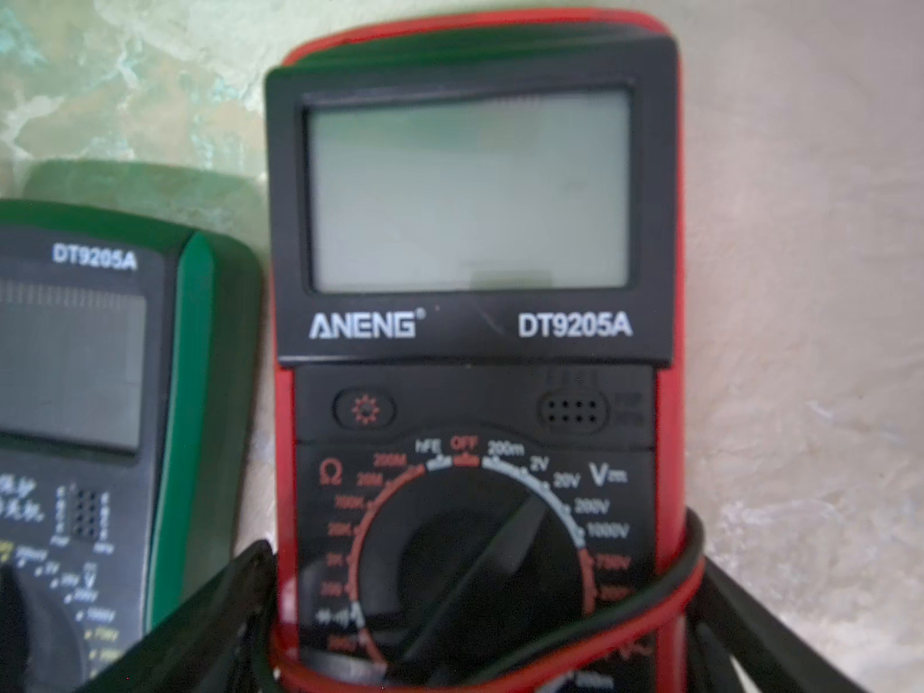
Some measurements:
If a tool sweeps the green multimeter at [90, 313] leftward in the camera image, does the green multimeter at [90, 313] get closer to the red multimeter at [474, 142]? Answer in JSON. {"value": "no"}
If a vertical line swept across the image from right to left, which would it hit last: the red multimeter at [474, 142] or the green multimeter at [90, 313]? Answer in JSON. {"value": "the green multimeter"}
